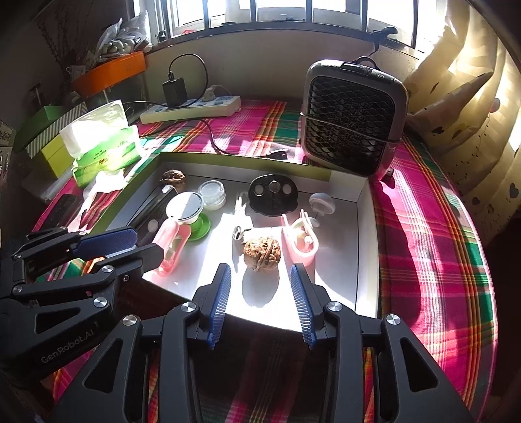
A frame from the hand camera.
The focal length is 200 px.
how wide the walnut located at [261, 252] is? 2.7 centimeters.
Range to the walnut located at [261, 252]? 14.2 centimeters.
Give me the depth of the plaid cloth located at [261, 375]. 10.4 centimeters.
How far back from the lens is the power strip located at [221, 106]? 35.1 centimeters.
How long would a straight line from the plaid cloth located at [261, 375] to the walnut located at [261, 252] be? 8.9 centimeters.
